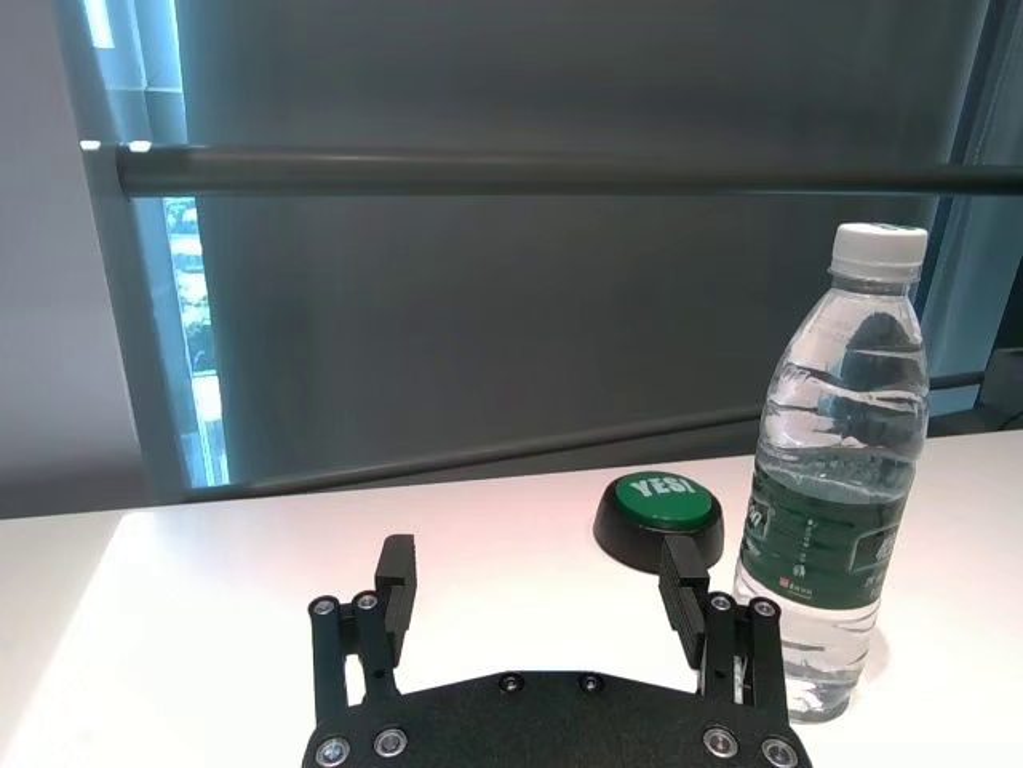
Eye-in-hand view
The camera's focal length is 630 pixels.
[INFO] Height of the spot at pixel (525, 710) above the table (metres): 0.165
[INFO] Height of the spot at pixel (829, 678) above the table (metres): 0.028
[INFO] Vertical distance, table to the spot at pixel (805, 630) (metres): 0.054
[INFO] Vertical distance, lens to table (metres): 0.250
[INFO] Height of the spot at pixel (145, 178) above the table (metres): 0.221
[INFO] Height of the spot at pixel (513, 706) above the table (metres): 0.165
